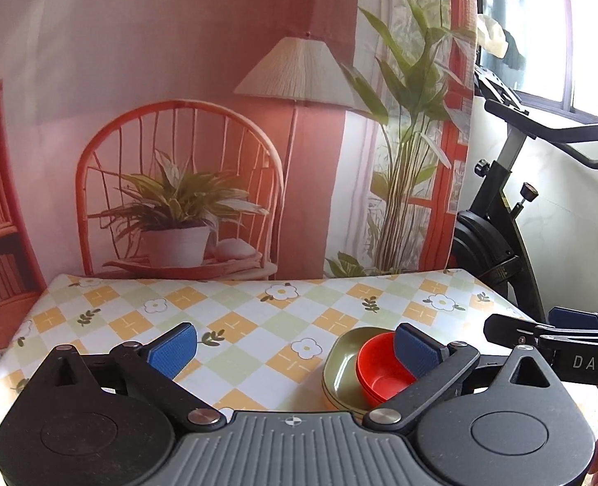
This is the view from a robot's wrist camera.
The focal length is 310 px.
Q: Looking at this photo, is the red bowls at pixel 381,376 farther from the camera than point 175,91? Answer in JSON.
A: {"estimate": false}
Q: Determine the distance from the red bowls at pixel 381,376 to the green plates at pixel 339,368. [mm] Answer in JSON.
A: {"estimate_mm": 53}
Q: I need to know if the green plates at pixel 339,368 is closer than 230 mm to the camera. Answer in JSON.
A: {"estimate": false}
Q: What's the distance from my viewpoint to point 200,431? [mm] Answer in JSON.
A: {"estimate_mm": 54}
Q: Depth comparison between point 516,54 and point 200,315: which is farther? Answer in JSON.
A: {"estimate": "point 516,54"}
